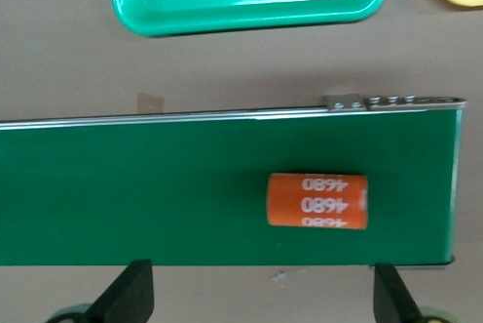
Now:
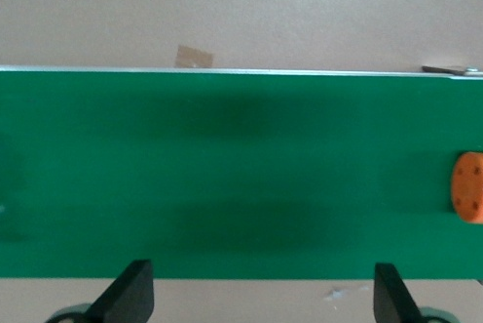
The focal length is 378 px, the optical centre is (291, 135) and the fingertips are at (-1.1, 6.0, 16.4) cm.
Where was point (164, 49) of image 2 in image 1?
[127, 96]
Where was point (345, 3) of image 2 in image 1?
[257, 52]
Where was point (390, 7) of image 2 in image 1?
[291, 51]
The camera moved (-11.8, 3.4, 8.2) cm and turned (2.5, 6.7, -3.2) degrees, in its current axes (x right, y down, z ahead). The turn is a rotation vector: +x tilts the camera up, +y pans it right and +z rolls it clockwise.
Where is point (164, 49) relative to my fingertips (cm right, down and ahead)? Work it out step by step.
Same point in image 1: (127, 96)
Lens distortion: small
Corrected for the turn = (127, 96) rotated by (-2.5, -6.7, 3.2) degrees = (74, 100)
Disparity in x = 74 - 164 = -90 px
Pixels from centre = 74 - 291 = -217 px
Depth = (focal length * move right - pixels from centre * move ahead) / disparity = (378 * (-11.8) - (-217) * 8.2) / (-90) = (-4460.4 - (-1779.4)) / (-90) = -2681 / (-90) = 29.8 cm
Right of the camera = (x - centre x) * depth / focal length = (164 - 291) * 29.8 / 378 = -10.0 cm
Down from the camera = (y - centre y) * depth / focal length = (49 - 135) * 29.8 / 378 = -6.8 cm
From the fingertips = (right, down, depth) - fingertips = (-10.0, -6.8, 29.8) - (-1.1, 6.0, 16.4) = (-8.9, -12.8, 13.4) cm
If I closed now, would that point be between the fingertips? no
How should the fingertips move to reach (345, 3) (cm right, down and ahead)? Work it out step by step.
Same point in image 1: (257, 52)
Lens distortion: small
Corrected for the turn = (257, 52) rotated by (-2.5, -6.7, 3.2) degrees = (217, 65)
Disparity in x = 217 - 345 = -128 px
Pixels from centre = 217 - 291 = -74 px
Depth = (focal length * move right - pixels from centre * move ahead) / disparity = (378 * (-11.8) - (-74) * 8.2) / (-128) = (-4460.4 - (-606.8)) / (-128) = -3853.6 / (-128) = 30.1 cm
Right of the camera = (x - centre x) * depth / focal length = (345 - 291) * 30.1 / 378 = 4.3 cm
Down from the camera = (y - centre y) * depth / focal length = (3 - 135) * 30.1 / 378 = -10.5 cm
From the fingertips = (right, down, depth) - fingertips = (4.3, -10.5, 30.1) - (-1.1, 6.0, 16.4) = (5.4, -16.5, 13.7) cm
If I closed now, would that point be between the fingertips? no
